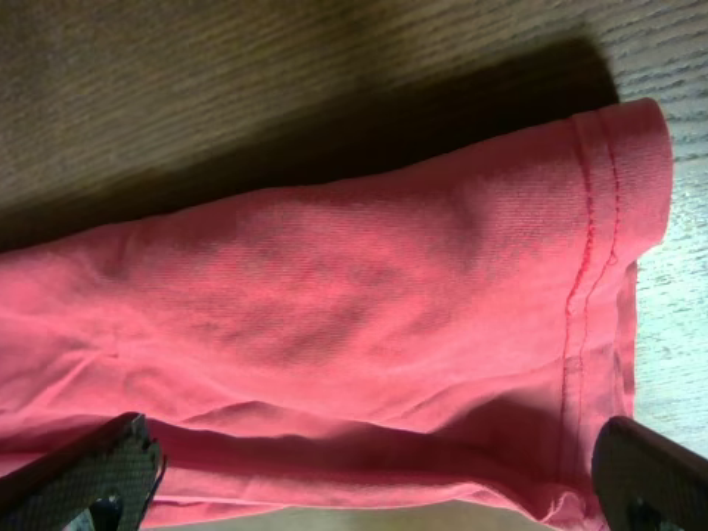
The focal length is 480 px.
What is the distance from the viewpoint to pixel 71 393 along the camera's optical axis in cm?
20.0

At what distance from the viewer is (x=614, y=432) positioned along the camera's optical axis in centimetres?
8.7

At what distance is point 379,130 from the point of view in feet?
0.451

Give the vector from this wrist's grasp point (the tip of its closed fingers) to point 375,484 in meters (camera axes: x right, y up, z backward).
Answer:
(0.006, -0.059, -0.108)

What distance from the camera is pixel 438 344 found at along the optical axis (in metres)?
0.145

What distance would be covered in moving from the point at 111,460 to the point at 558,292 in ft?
0.373

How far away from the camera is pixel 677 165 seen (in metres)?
0.134

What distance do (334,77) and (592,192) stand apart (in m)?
0.073

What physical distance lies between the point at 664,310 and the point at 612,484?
0.100 meters

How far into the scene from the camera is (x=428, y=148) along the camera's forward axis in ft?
0.456

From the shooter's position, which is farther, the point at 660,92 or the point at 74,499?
the point at 660,92

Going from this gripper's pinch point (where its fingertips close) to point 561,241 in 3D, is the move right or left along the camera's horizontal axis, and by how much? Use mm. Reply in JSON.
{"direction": "right", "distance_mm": 48}

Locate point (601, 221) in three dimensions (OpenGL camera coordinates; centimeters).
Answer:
(6.1, 1.1, -11.5)

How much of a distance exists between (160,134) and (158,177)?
14 millimetres

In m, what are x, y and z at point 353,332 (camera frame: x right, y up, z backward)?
(0.000, -0.020, -0.144)

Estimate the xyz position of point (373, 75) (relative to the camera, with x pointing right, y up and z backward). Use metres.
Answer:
(0.006, 0.051, -0.129)

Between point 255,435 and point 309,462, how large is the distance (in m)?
0.027

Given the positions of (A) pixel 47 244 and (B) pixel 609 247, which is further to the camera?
(A) pixel 47 244

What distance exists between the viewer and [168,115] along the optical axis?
0.465 feet

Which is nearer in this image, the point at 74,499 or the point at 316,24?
the point at 74,499

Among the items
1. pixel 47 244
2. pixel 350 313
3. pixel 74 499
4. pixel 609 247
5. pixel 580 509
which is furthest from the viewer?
pixel 580 509

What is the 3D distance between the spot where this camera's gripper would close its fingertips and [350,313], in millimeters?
51

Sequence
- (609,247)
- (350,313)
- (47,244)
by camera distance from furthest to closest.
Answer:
(47,244)
(350,313)
(609,247)

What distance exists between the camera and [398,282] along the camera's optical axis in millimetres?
133

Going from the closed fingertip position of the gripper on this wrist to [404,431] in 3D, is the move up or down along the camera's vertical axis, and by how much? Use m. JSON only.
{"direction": "down", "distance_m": 0.033}

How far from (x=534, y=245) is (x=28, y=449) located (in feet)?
0.784

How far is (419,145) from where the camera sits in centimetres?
13.9
